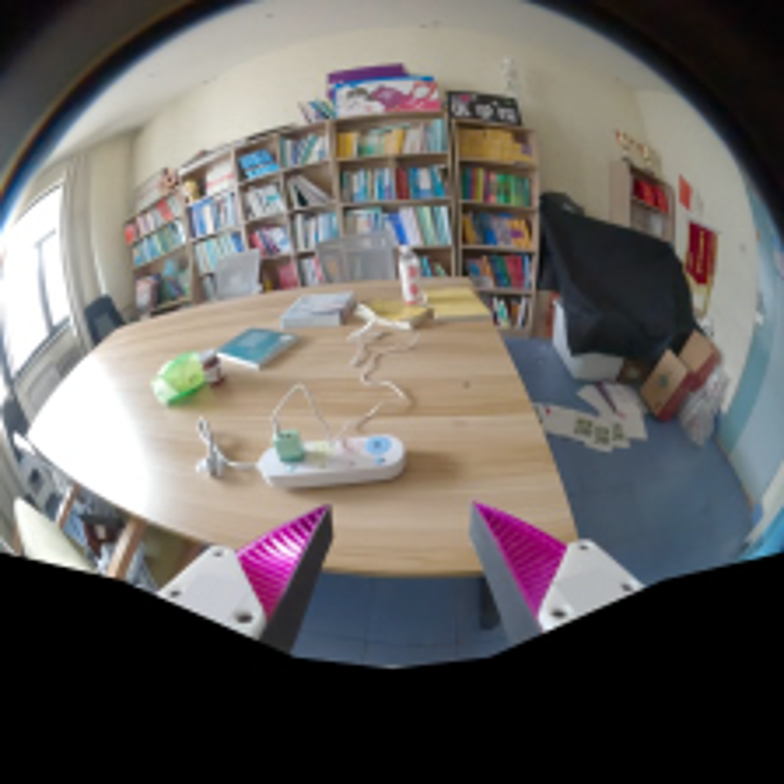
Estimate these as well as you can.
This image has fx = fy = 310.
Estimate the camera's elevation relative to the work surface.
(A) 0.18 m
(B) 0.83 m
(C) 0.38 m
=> (C) 0.38 m
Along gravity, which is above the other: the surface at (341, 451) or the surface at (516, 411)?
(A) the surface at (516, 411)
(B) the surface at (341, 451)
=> (B) the surface at (341, 451)
